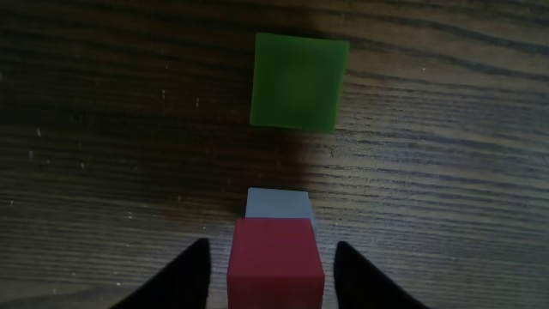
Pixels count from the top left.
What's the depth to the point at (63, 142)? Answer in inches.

4.4 in

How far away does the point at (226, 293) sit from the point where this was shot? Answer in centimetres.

14.1 cm

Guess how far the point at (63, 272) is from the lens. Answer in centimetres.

13.4 cm

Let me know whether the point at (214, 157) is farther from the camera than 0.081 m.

yes

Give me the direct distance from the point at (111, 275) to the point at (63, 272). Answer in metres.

0.023 m

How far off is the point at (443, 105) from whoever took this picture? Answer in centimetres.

10.8 cm

